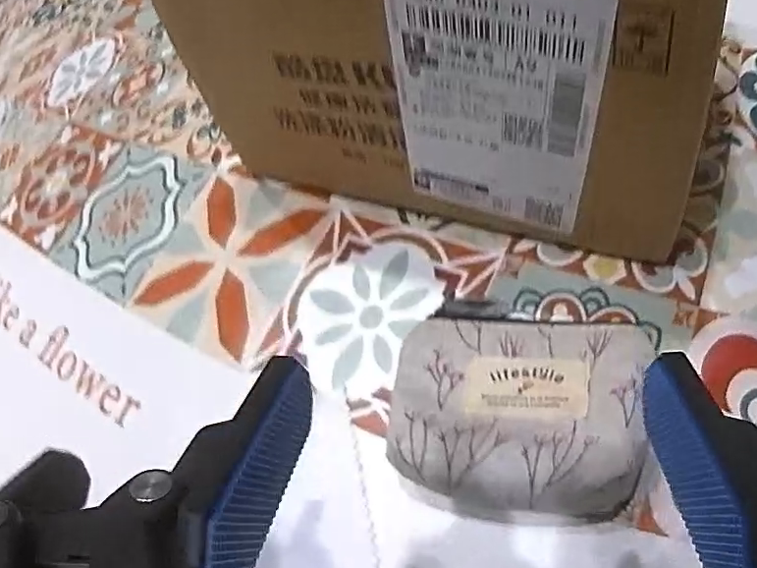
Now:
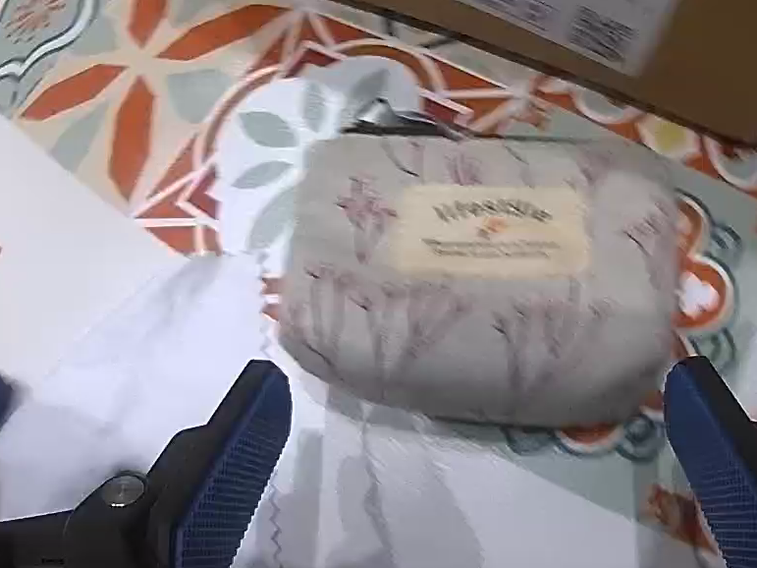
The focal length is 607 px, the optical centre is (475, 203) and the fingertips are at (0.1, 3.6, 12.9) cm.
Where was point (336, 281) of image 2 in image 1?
[424, 421]
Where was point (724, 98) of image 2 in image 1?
[636, 236]
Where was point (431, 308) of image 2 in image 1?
[483, 439]
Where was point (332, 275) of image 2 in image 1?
[421, 417]
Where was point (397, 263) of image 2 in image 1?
[463, 410]
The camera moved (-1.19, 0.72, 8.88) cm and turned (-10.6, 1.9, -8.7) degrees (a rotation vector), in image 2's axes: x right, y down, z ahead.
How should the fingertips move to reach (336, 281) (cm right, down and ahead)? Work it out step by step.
In image 1: (424, 421)
Lens distortion: too large to triangulate
Estimated depth ≈ 13.2 cm
Right of the camera = (x - centre x) × depth / focal length = (336 - 475) × 13.2 / 607 = -3.0 cm
Down from the camera = (y - centre y) × depth / focal length = (281 - 203) × 13.2 / 607 = 1.7 cm
Offset = (right, down, depth) - fingertips = (-3.0, 1.7, 13.2) - (0.1, 3.6, 12.9) = (-3.1, -1.9, 0.3) cm
Would the fingertips close on that exact spot? maybe
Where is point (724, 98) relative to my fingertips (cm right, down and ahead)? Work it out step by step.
In image 1: (636, 236)
Lens distortion: too large to triangulate
Estimated depth ≈ 15.8 cm
Right of the camera ≈ 7.0 cm
Down from the camera ≈ -2.9 cm
Offset = (right, down, depth) - fingertips = (7.0, -2.9, 15.8) - (0.1, 3.6, 12.9) = (6.9, -6.5, 2.9) cm
Would the fingertips close on that exact spot? no
